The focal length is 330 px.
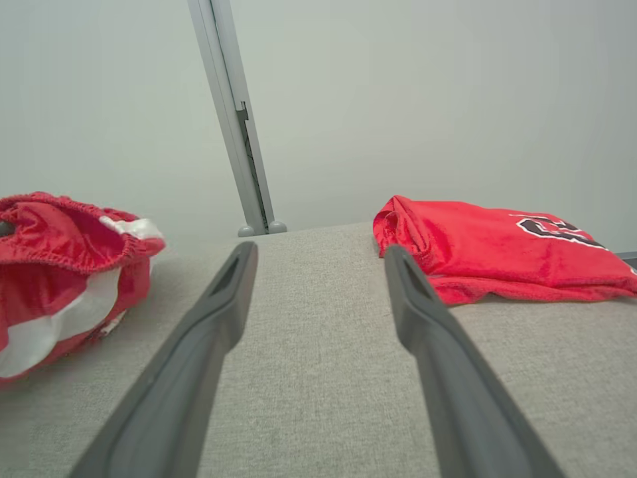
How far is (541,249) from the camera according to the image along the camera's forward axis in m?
0.277

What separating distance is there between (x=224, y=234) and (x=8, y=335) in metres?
0.541

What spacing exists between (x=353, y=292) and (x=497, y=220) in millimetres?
169

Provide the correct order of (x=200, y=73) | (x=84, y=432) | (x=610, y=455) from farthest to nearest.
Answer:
(x=200, y=73) > (x=84, y=432) > (x=610, y=455)

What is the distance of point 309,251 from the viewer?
1.230 feet

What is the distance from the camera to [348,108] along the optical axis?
0.610 meters

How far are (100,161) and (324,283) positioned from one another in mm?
600

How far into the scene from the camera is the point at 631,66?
563 millimetres

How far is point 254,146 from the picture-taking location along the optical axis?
2.127ft

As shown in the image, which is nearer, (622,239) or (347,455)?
(347,455)

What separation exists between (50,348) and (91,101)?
56.2 cm

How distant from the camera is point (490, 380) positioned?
6.2 centimetres

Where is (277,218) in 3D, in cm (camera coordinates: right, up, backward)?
(-9.2, 4.6, -72.6)

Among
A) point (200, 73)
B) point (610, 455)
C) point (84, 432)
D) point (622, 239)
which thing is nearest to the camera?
point (610, 455)

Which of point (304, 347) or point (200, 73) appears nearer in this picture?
point (304, 347)

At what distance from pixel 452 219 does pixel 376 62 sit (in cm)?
38.5

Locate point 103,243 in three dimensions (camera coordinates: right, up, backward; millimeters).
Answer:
(-161, -3, -242)

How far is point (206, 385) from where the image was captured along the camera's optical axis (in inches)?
2.65

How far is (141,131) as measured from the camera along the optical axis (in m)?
0.626

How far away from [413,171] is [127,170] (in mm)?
591

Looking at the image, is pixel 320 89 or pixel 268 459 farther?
pixel 320 89

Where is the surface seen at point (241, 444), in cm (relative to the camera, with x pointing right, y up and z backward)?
(-4.5, -12.1, -19.0)

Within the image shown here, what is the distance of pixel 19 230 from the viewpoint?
0.215 meters
